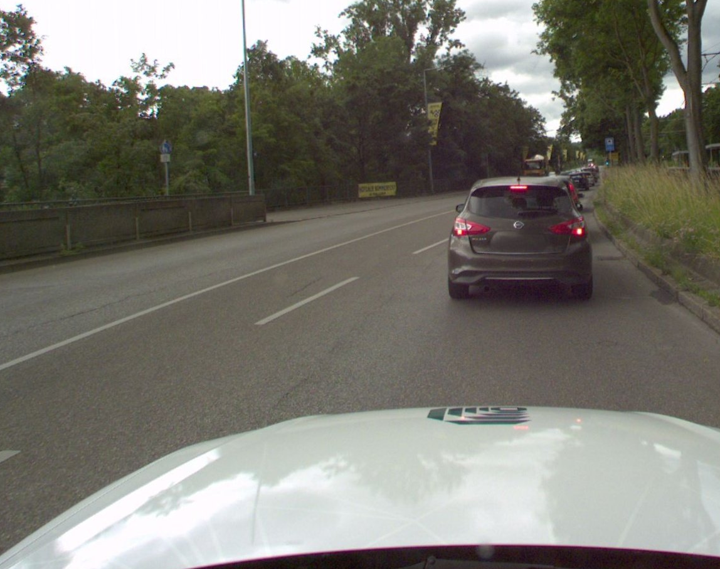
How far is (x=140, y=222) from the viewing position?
15970 mm

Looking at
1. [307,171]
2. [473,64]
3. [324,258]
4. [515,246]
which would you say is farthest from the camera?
[473,64]

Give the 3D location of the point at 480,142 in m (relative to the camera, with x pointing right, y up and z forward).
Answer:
(12.17, 14.04, 59.27)

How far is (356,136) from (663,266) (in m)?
41.3

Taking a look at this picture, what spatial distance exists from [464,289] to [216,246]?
8954 mm

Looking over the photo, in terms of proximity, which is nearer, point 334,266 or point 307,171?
point 334,266

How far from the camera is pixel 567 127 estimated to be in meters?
64.7

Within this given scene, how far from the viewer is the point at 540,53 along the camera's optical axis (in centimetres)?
2332

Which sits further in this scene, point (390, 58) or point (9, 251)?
point (390, 58)

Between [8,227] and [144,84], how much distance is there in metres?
22.1

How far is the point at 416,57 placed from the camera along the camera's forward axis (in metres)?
53.2

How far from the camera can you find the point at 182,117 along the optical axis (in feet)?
106

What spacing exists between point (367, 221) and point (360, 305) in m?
14.1

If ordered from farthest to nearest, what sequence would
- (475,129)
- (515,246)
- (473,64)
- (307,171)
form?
(473,64), (475,129), (307,171), (515,246)

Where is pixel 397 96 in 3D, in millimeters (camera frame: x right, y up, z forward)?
(2906, 14031, 44875)

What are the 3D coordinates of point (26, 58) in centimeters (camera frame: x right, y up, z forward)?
(-1160, 802, 2295)

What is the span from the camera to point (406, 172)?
152 feet

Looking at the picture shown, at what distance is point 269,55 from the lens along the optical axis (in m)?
39.8

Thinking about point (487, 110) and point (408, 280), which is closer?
point (408, 280)

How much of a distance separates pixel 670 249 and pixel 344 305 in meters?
5.09

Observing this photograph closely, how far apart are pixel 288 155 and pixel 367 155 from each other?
38.4 ft

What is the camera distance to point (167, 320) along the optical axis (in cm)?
731

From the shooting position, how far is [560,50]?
22915mm
